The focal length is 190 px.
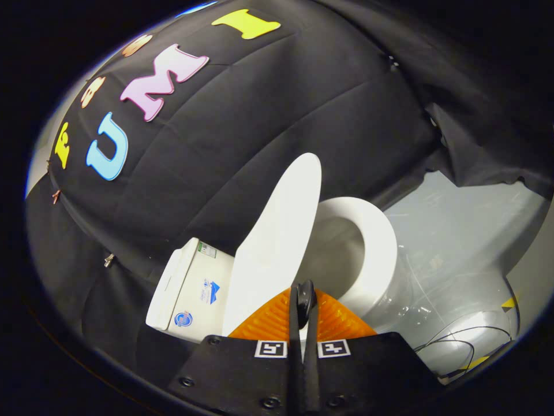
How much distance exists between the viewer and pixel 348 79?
0.506 metres

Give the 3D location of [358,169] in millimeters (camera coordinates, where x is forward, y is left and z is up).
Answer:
(713, -331, 188)

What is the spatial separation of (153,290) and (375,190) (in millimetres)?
1568

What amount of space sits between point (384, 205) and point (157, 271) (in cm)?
143.5

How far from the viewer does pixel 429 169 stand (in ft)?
2.241

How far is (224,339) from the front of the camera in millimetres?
65

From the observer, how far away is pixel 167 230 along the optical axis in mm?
868

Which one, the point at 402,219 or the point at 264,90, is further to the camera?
the point at 402,219

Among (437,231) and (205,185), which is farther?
(205,185)

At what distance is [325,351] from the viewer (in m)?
0.056

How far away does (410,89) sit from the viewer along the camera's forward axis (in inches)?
19.18

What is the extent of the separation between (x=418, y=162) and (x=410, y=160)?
52mm

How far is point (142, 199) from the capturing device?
0.765 metres

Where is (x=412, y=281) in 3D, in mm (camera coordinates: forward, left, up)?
(501, -479, -301)

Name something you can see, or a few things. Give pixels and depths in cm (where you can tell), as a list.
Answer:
- bowl [338, 253]
- black cloth wall [252, 133]: 64.0 cm

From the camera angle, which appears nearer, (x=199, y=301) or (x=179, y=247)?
(x=199, y=301)

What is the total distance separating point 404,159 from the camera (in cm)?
67.9

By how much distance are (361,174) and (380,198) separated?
0.609 feet
